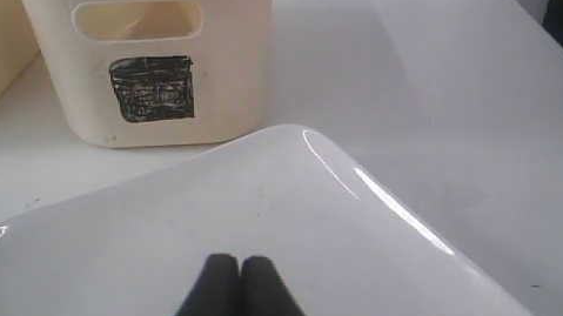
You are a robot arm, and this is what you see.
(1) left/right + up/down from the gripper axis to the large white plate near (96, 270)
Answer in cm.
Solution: left: 7.7 / down: 11.4
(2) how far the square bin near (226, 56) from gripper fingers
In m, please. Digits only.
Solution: 0.259
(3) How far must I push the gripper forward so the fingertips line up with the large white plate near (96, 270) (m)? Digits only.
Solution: 0.183
